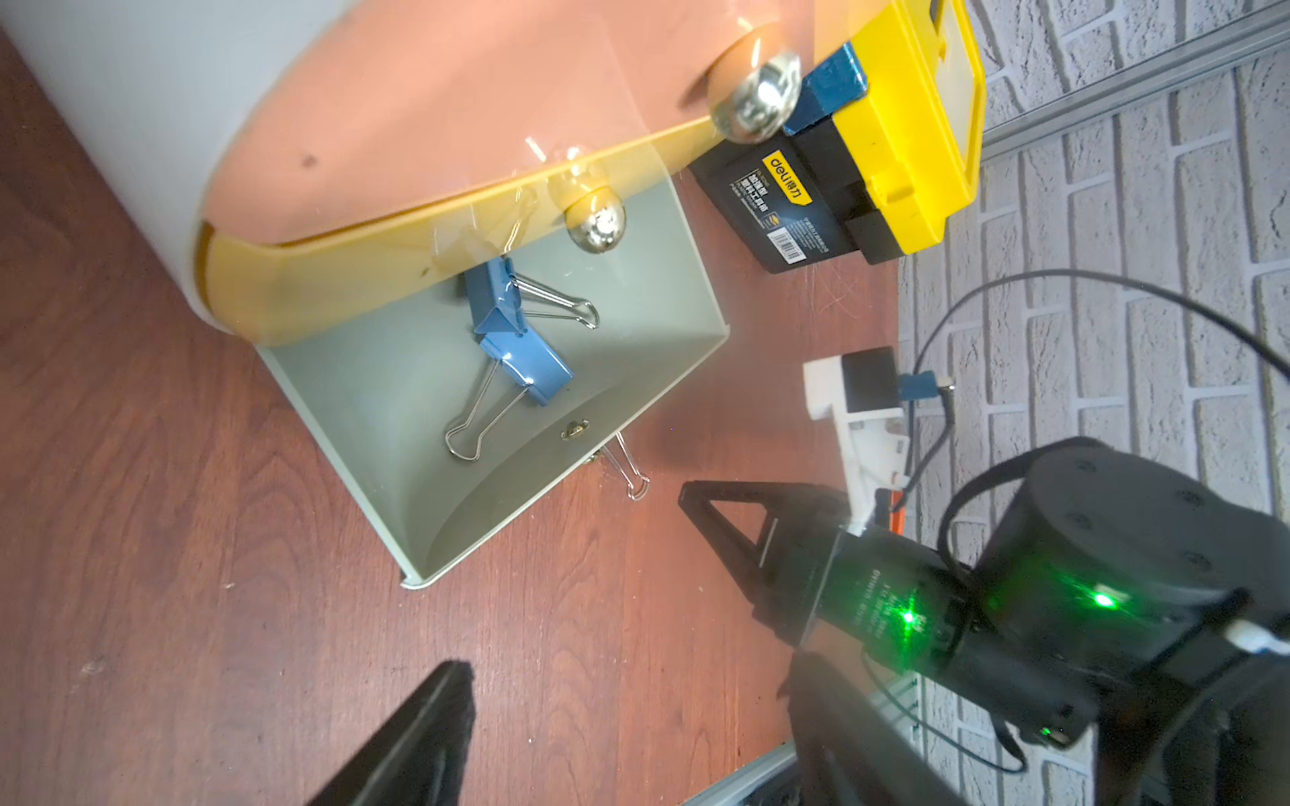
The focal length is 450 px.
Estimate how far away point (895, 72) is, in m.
0.284
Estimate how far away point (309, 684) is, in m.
0.220
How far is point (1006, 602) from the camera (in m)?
0.189
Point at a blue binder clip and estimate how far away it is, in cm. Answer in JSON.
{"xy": [539, 371], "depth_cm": 27.1}
